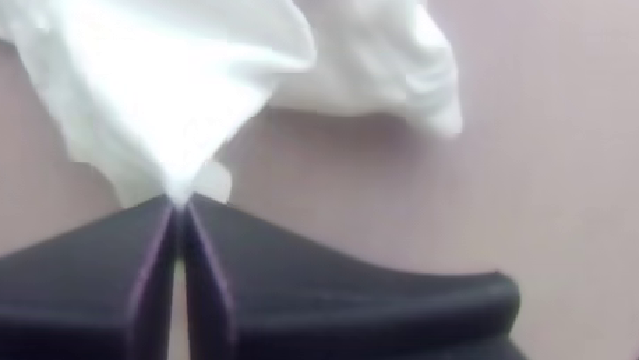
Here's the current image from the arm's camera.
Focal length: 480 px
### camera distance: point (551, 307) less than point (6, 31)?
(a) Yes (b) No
b

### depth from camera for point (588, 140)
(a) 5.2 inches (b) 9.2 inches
b

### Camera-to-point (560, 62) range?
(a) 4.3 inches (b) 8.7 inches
b

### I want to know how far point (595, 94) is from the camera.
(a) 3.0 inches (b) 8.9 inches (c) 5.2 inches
b

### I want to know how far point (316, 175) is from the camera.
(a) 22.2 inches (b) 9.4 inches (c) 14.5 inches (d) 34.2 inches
b

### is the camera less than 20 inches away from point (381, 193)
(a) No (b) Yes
b

